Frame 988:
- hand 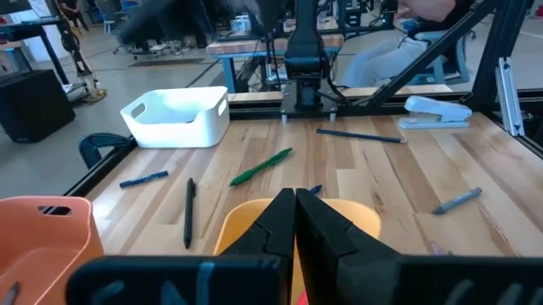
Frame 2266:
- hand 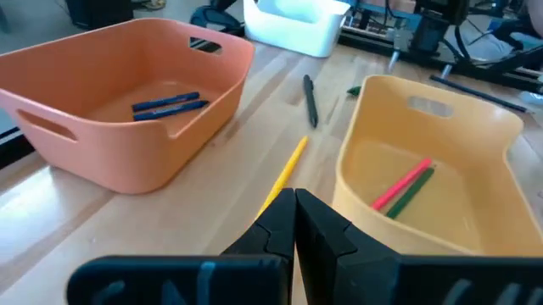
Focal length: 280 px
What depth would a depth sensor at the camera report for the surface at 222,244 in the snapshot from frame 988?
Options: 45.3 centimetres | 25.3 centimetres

25.3 centimetres

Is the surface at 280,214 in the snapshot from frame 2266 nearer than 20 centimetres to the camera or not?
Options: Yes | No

Yes

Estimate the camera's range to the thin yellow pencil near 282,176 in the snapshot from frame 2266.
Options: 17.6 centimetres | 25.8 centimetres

25.8 centimetres

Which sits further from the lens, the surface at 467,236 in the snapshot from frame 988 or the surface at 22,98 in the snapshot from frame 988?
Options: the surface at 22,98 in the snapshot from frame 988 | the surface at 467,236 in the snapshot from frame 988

the surface at 22,98 in the snapshot from frame 988

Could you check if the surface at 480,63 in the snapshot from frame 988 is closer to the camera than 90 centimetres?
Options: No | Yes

Yes

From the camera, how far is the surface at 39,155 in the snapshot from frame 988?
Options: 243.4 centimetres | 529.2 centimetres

243.4 centimetres

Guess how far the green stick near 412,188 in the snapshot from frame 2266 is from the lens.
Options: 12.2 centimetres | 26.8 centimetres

26.8 centimetres

